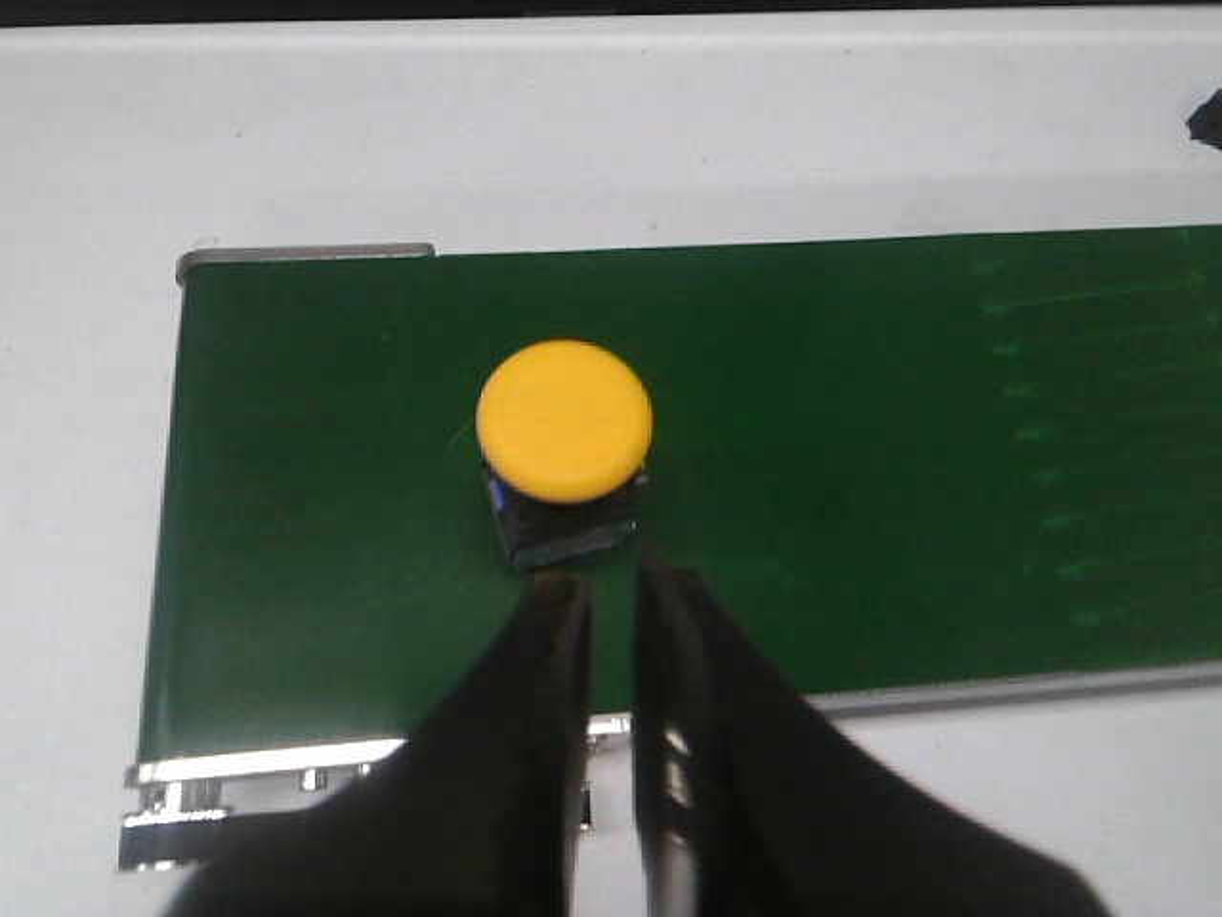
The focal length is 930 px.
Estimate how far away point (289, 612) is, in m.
0.254
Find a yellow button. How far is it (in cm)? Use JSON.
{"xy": [562, 415], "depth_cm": 22.3}
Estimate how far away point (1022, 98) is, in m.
0.435
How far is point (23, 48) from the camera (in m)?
0.405
